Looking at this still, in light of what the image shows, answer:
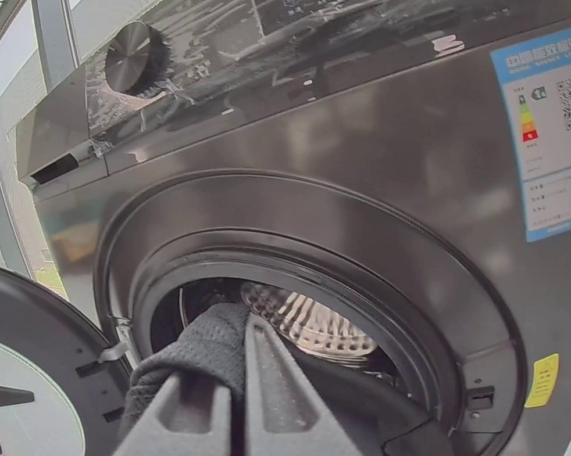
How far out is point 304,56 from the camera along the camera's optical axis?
156 mm

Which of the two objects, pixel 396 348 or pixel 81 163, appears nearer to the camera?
pixel 396 348

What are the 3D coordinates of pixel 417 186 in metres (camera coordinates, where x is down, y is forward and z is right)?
(-0.021, 0.172, 0.077)

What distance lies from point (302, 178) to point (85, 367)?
0.345m

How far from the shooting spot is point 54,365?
293 millimetres

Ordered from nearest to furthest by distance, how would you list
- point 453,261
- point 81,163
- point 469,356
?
1. point 453,261
2. point 469,356
3. point 81,163

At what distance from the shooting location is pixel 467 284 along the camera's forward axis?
187mm

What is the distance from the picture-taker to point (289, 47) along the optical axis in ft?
0.507

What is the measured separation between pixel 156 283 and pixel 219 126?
178 mm

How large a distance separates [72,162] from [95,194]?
4.6 centimetres

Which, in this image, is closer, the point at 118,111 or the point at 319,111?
the point at 319,111

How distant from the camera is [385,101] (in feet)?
0.517

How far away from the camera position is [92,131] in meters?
0.230

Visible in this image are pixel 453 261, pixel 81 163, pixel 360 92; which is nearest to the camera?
pixel 360 92

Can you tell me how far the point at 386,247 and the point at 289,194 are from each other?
0.072 m

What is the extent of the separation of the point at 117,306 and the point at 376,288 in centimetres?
30.1

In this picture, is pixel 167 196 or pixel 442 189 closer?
pixel 442 189

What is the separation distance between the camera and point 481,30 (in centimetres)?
12.6

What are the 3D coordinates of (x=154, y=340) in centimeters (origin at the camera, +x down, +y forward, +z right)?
(14.0, 33.8, -14.9)

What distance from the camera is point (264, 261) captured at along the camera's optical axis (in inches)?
9.20

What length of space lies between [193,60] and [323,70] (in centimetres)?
9.0

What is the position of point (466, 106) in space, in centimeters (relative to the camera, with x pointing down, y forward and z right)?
(-6.0, 14.5, 10.1)

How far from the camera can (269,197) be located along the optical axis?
0.210 m
